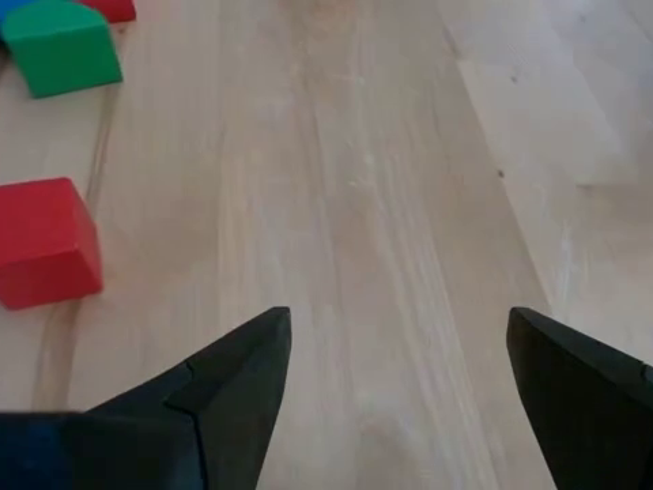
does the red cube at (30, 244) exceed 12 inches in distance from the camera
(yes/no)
no
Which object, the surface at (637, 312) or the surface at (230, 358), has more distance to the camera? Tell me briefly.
The surface at (637, 312) is further.
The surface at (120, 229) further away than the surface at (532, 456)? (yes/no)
yes
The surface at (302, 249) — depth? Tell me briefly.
Close to 7.3 inches.
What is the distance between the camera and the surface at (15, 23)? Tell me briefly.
Close to 7.3 inches.
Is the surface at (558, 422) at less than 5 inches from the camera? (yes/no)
yes
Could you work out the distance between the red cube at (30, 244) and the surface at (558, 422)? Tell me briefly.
~5.9 inches
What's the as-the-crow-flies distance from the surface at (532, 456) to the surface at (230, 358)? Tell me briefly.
They're about 5.2 inches apart.
